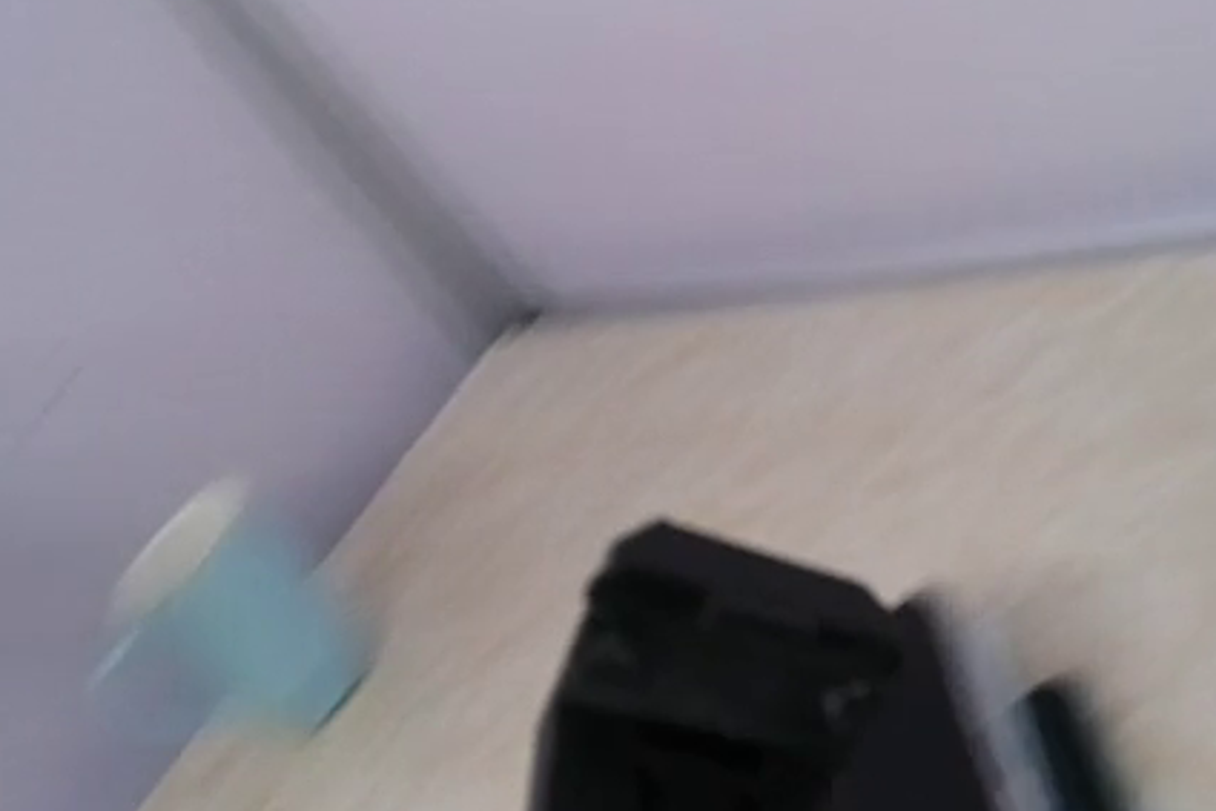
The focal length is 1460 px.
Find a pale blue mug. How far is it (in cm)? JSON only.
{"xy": [230, 631], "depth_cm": 67.0}
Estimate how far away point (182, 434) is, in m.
0.846
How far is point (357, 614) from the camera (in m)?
0.777
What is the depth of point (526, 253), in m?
0.921
